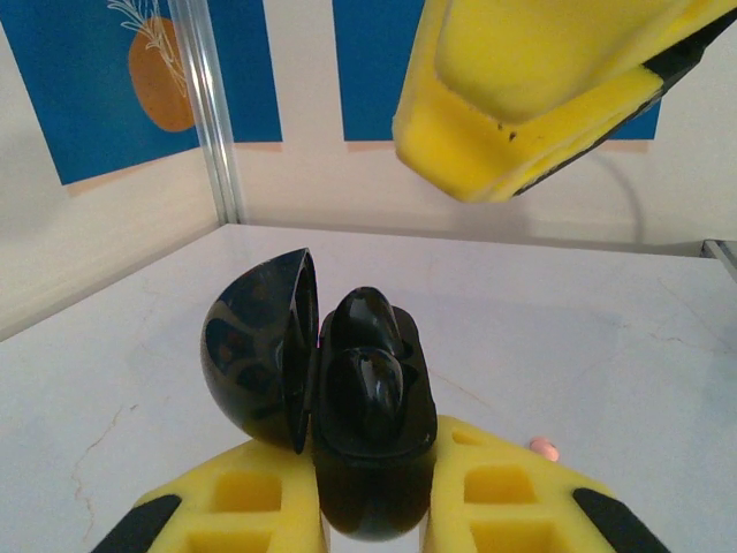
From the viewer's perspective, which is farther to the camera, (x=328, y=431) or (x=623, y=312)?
(x=623, y=312)

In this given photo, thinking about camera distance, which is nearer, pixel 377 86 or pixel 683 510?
pixel 683 510

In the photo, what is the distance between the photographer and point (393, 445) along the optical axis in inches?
2.58

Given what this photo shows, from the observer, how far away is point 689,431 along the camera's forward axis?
29.4 cm

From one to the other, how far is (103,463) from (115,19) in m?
0.57

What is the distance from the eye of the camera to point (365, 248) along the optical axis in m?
0.62

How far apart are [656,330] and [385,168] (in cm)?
42.5

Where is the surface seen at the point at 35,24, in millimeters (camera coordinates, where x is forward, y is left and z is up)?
(505, 376, 282)

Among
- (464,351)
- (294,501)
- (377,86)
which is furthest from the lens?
(377,86)

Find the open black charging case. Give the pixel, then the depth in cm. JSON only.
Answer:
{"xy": [369, 392], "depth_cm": 6.6}

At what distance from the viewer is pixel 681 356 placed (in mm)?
363

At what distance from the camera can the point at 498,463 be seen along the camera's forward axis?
69 mm

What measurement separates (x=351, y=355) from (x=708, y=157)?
24.88 inches

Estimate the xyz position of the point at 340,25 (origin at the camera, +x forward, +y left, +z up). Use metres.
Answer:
(0.629, 0.041, 0.349)

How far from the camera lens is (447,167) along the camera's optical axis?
0.07m

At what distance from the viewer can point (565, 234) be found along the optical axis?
62.6 centimetres

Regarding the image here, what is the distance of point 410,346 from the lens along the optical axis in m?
0.09

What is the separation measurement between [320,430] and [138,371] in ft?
1.29
